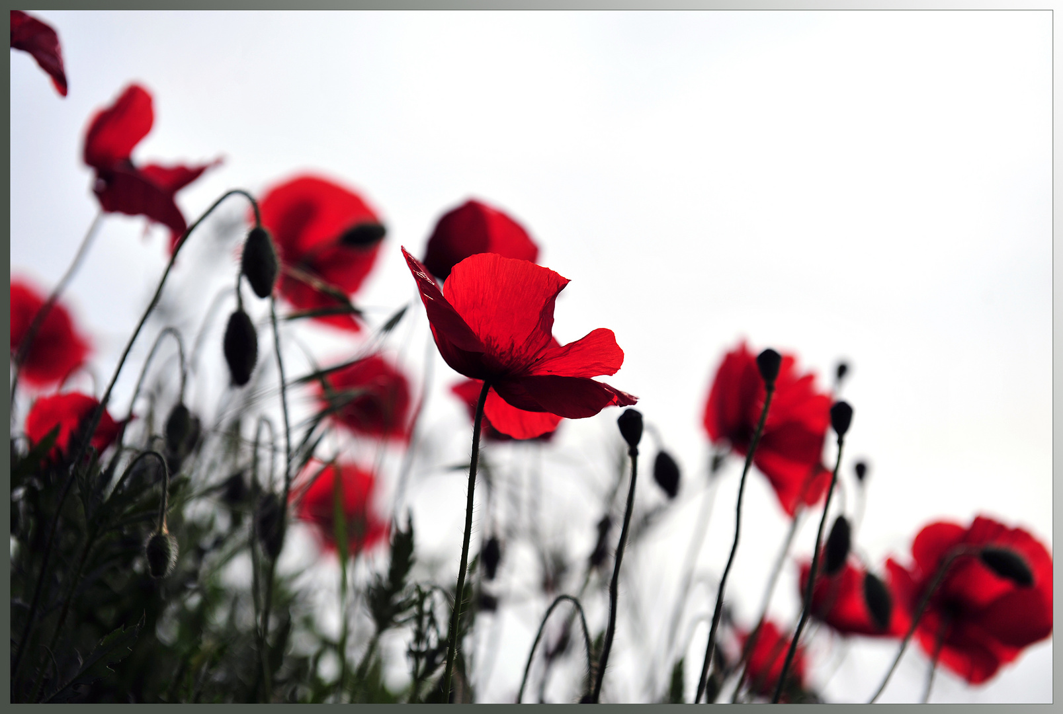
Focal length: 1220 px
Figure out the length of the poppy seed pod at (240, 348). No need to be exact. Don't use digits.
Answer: One inch
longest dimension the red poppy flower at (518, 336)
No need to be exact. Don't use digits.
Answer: Three inches
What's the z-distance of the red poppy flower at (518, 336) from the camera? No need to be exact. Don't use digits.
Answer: Twelve inches
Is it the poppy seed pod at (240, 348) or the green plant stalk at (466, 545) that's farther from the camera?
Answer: The poppy seed pod
